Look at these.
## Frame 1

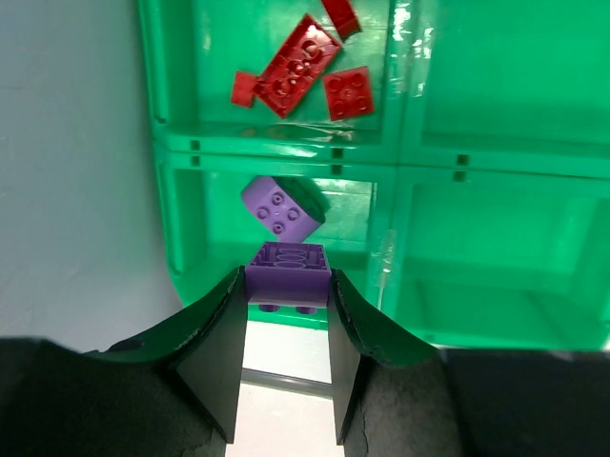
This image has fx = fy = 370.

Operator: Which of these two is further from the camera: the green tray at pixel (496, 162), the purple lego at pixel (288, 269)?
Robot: the green tray
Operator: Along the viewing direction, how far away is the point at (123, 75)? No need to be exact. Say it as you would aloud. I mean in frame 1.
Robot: twenty-six centimetres
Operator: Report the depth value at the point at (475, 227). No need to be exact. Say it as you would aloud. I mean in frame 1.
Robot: thirty centimetres
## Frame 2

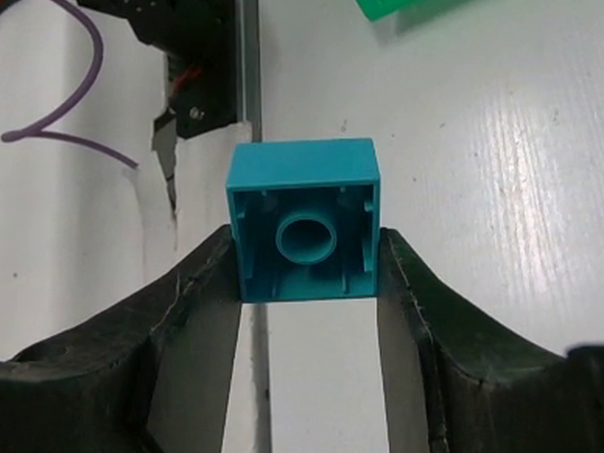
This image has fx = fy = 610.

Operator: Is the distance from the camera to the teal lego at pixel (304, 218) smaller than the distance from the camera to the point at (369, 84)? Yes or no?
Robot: yes
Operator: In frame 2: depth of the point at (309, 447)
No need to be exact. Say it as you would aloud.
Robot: forty-four centimetres
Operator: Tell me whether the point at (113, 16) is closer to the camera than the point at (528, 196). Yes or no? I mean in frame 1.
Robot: yes
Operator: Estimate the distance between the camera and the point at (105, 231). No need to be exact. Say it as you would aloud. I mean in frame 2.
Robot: sixty-five centimetres
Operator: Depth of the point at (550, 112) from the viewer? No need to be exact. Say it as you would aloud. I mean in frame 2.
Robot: thirty-seven centimetres
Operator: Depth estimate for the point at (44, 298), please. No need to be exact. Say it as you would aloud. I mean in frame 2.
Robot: sixty-nine centimetres
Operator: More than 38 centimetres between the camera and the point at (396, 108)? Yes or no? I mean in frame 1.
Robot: no
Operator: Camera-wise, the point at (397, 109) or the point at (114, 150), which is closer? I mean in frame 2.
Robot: the point at (397, 109)
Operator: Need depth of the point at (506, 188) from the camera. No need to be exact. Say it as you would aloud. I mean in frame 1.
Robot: twenty-one centimetres
